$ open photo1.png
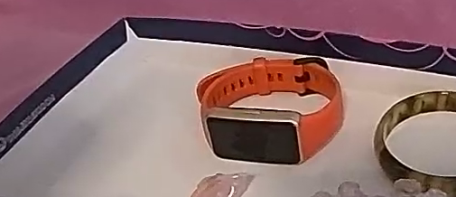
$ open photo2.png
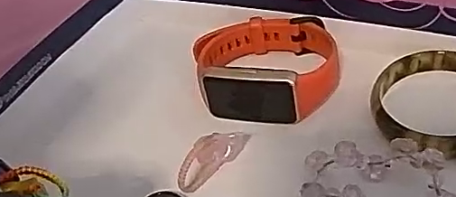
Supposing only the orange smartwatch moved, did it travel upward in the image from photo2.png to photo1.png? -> No.
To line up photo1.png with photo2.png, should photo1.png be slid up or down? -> Up.
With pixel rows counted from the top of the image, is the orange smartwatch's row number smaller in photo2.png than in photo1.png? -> Yes.
